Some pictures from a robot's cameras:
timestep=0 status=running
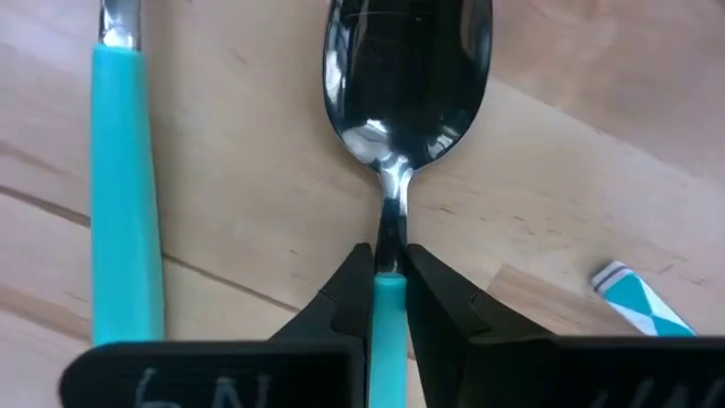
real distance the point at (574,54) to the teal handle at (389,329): 8.2 centimeters.
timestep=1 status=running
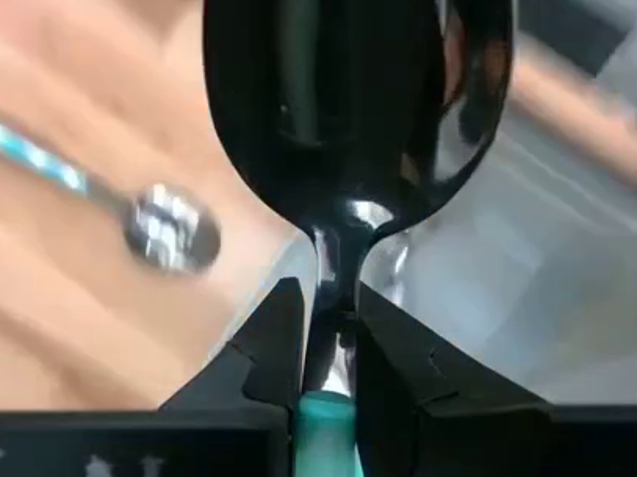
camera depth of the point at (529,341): 25.3 centimeters.
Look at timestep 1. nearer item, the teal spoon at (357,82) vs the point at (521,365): The teal spoon at (357,82).
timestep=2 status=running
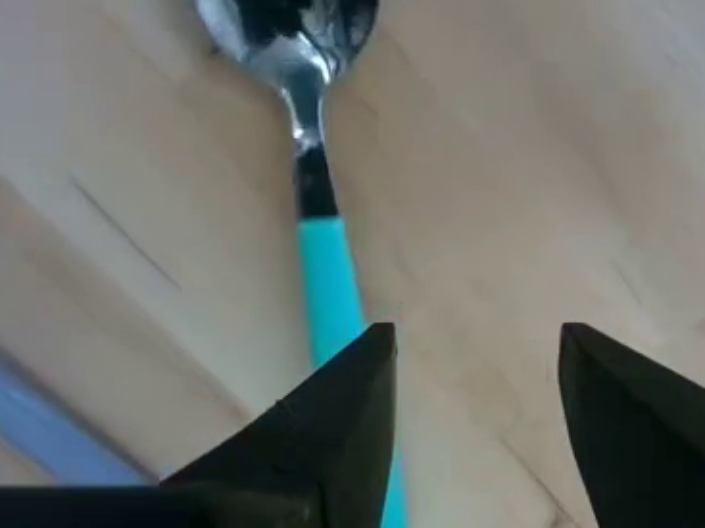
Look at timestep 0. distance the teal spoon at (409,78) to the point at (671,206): 8.0 centimeters.
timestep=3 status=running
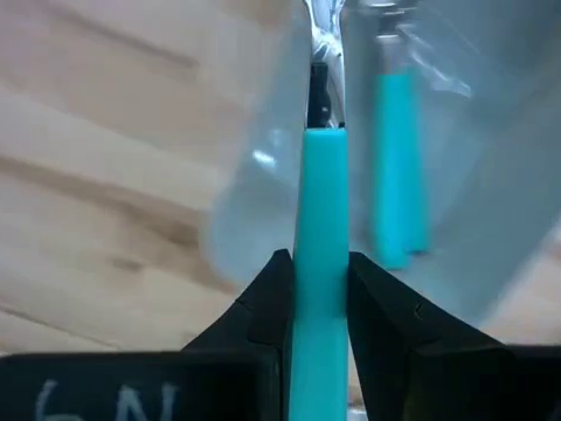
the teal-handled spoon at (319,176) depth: 9.5 centimeters.
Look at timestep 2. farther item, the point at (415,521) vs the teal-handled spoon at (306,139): The point at (415,521).
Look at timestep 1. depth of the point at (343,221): 9.0 centimeters.
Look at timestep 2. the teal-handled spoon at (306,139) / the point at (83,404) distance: 9.6 centimeters.
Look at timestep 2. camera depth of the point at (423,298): 15.3 centimeters.
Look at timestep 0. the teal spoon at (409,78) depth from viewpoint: 8.7 centimeters.
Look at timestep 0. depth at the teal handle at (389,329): 9.6 centimeters.
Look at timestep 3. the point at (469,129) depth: 21.4 centimeters.
